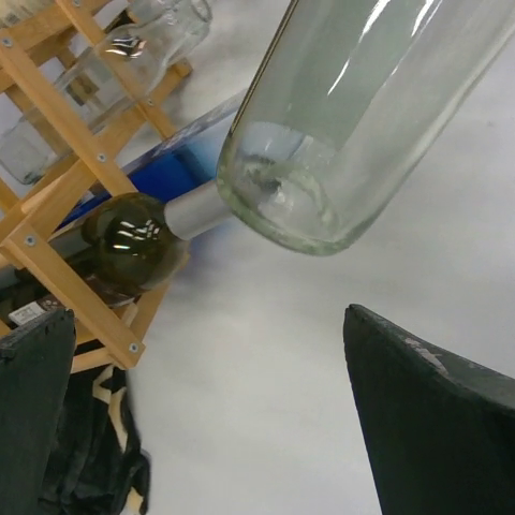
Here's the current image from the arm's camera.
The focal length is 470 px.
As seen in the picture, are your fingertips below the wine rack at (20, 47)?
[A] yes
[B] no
[A]

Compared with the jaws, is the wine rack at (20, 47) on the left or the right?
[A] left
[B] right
[A]

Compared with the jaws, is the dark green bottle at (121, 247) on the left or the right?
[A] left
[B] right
[A]

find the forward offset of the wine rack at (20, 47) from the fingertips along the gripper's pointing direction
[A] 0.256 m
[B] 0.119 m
[A]

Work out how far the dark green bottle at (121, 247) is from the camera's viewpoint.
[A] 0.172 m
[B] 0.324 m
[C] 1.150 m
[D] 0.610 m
[B]

